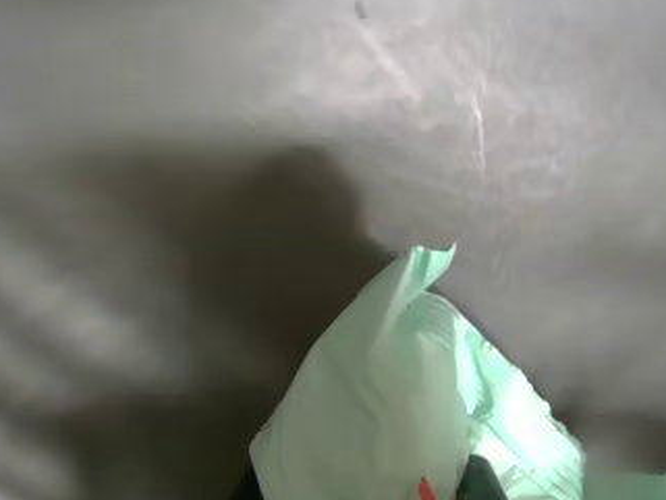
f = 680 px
Q1. Say which is nearer to the lens: pixel x=555, y=355 or pixel x=117, y=140.
A1. Pixel x=117, y=140 is closer.

Q2. Say how far pixel x=611, y=233 is from pixel x=117, y=140.
A2. Roughly 3.1 inches in a straight line.

Q3. What's the distance from my viewpoint to pixel x=625, y=351?
A3. 4.6 inches or so.

Q4. What is the Euclidean distance between pixel x=625, y=351 and pixel x=637, y=96?
A4. My estimate is 1.7 inches.

Q5. Need depth of pixel x=160, y=357 from the camera.
A5. 4.3 inches, roughly.

